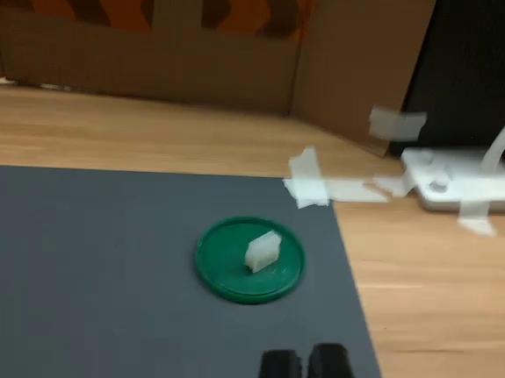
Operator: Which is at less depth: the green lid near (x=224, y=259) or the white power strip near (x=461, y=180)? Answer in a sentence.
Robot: Out of the green lid near (x=224, y=259) and the white power strip near (x=461, y=180), closest to the camera is the green lid.
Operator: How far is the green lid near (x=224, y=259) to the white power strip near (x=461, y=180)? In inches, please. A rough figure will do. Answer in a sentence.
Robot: The distance separating the green lid near (x=224, y=259) and the white power strip near (x=461, y=180) is roughly 10in.
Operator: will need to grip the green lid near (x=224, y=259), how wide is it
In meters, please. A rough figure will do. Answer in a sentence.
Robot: The green lid near (x=224, y=259) measures 0.09m across.
